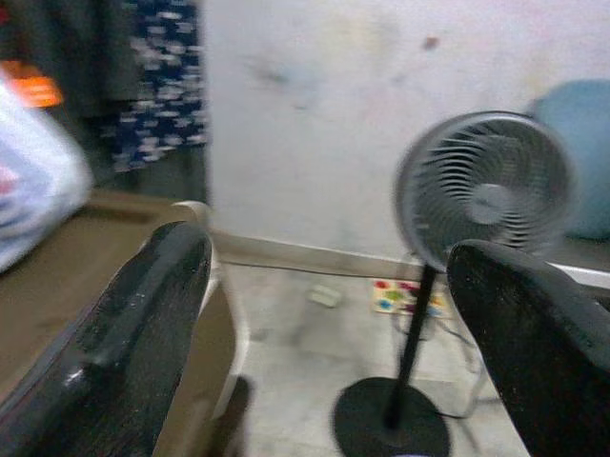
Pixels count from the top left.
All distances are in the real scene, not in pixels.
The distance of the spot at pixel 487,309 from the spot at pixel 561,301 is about 20 mm.
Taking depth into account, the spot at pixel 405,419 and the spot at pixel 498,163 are 667 mm apart.
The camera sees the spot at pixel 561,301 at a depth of 66 mm.
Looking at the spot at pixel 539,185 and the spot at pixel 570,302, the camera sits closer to the spot at pixel 570,302.
